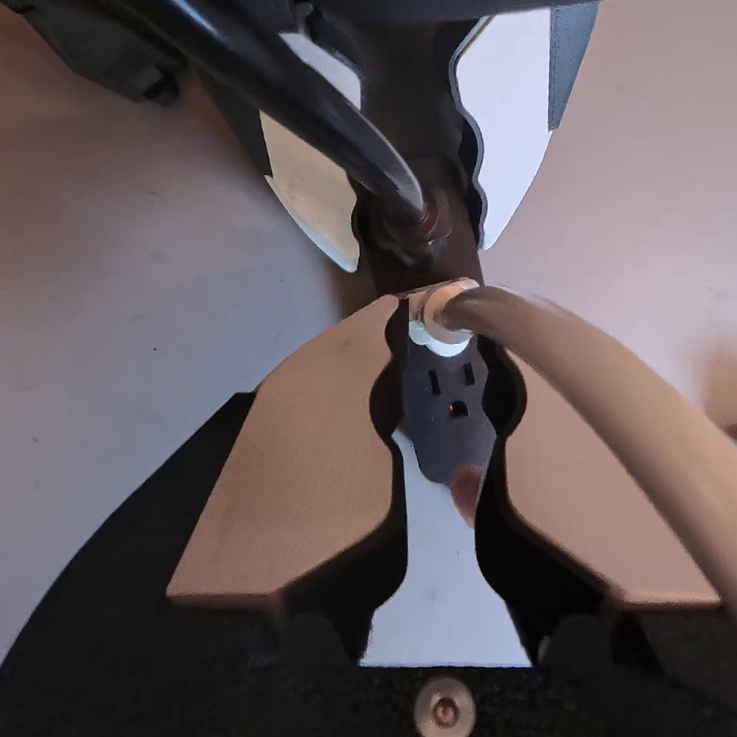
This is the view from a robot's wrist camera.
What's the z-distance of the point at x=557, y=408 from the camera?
8.7 centimetres

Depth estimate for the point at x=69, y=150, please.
21.7 centimetres

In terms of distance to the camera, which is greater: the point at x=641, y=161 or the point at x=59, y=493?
the point at x=59, y=493

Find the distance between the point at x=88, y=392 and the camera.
23.9 centimetres

